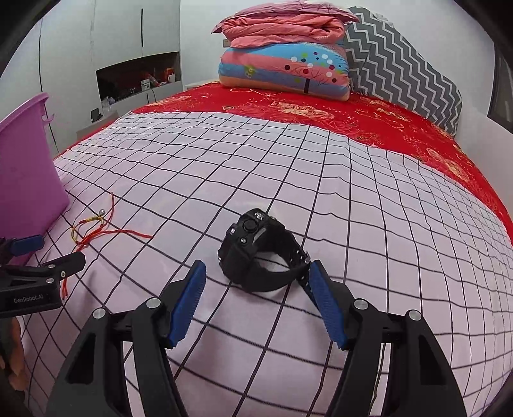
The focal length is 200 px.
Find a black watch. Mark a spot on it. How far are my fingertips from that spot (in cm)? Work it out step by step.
Where the fingertips would meet: at (259, 273), depth ≈ 12.9 cm
Black watch: at (257, 232), depth ≈ 14.0 cm
Ahead = object depth − fingertip depth = 14.0 − 12.9 = 1.1 cm
Right of the fingertips ≈ -0.1 cm
Down from the fingertips ≈ -2.7 cm
Distance = √(ahead² + right² + down²) = √(1.1² + (-0.1)² + (-2.7)²) = 2.9 cm
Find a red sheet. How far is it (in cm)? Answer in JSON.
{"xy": [374, 122], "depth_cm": 57.6}
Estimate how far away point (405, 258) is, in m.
0.17
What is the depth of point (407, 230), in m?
0.20
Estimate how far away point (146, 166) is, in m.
0.27
